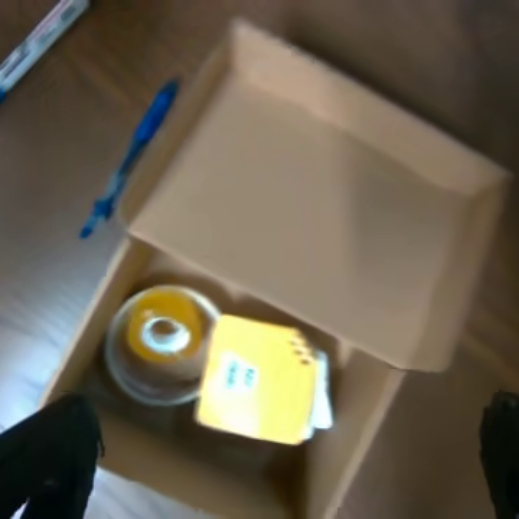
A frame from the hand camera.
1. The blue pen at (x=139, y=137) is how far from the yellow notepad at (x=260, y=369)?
7.9 inches
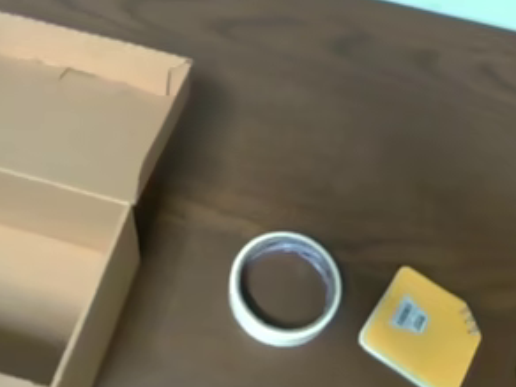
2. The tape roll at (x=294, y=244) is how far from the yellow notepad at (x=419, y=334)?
4.8 inches
